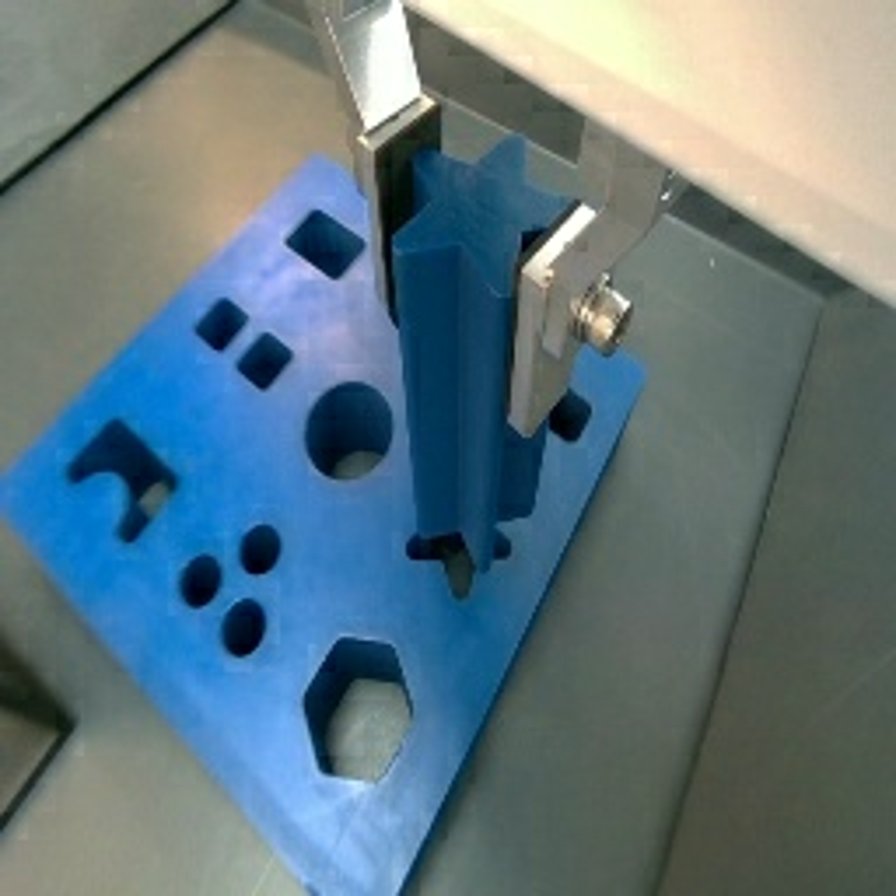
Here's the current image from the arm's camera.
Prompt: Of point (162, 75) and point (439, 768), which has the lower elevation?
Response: Point (162, 75)

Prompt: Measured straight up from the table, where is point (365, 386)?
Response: Around 0.050m

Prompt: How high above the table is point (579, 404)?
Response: Around 0.046m

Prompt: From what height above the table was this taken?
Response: Around 0.273m

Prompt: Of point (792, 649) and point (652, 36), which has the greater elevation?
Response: Point (652, 36)

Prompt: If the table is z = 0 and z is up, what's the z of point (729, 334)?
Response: Around 0.000m

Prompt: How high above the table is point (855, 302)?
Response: Around 0.024m

